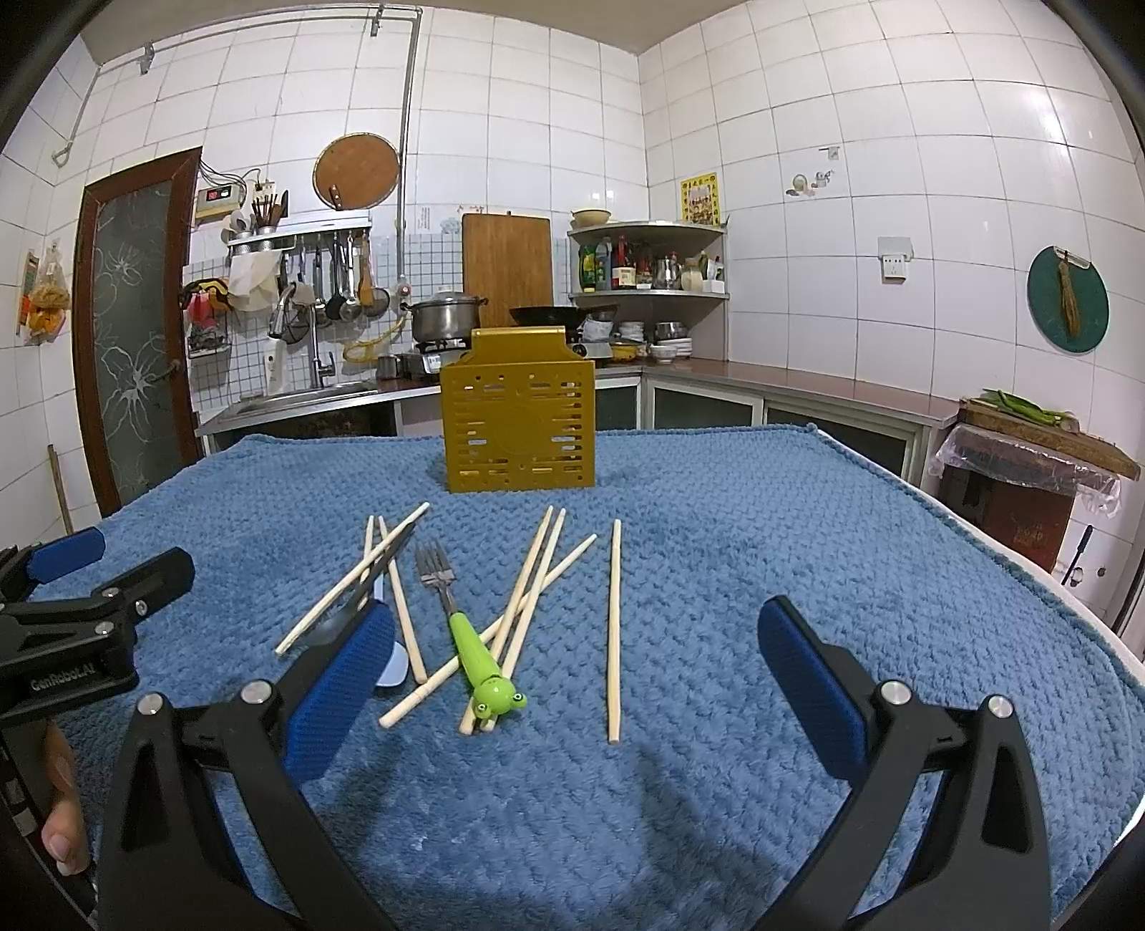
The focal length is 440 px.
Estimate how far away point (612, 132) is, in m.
1.896
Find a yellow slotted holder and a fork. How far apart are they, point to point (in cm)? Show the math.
Yellow slotted holder: pixel (519, 420), depth ~ 42.9 cm
Fork: pixel (458, 619), depth ~ 23.2 cm
Offset across the image ~ 13.4 cm
Depth offset = 42.9 - 23.2 = 19.7 cm
Distance = sqrt(offset across the image**2 + depth offset**2) = sqrt(13.4**2 + 19.7**2) = 23.8 cm
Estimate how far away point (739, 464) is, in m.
0.528
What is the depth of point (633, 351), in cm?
184.1
